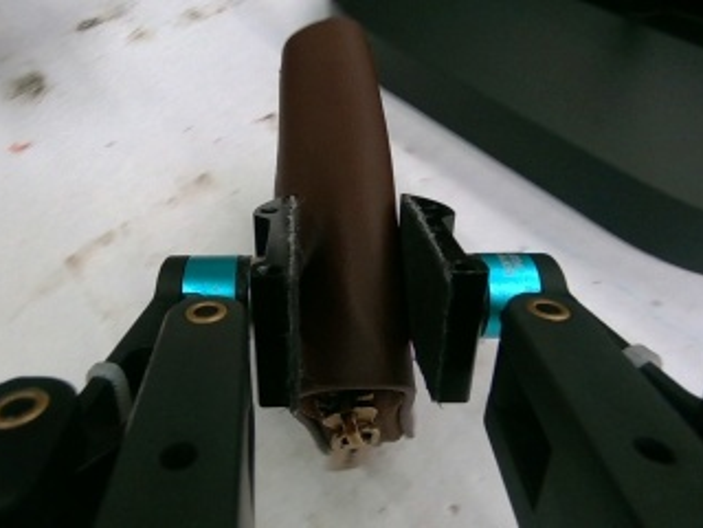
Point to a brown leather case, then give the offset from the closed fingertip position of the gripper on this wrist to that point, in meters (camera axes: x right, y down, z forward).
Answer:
[337, 141], offset (-0.003, -0.037, 0.005)

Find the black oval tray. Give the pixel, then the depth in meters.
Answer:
[616,141], 0.228 meters

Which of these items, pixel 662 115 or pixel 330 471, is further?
pixel 662 115

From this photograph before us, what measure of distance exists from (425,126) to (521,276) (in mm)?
163

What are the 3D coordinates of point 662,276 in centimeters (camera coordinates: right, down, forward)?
(11.7, 0.5, 19.0)

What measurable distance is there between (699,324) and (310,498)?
14.8 cm

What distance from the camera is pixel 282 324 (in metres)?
0.083

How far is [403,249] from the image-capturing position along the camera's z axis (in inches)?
4.48

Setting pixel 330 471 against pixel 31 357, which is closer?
pixel 330 471

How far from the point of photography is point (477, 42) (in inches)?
10.73

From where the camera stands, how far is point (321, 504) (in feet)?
0.487

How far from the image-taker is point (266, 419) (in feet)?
0.534

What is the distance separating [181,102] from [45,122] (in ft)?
0.256

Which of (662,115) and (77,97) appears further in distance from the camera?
(77,97)

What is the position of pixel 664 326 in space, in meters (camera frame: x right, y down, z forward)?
(0.110, 0.022, 0.178)

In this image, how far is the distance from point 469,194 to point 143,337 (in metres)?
0.166

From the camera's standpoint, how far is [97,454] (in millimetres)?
59

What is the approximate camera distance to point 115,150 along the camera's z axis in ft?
0.780

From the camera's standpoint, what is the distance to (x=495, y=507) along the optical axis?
0.485 feet
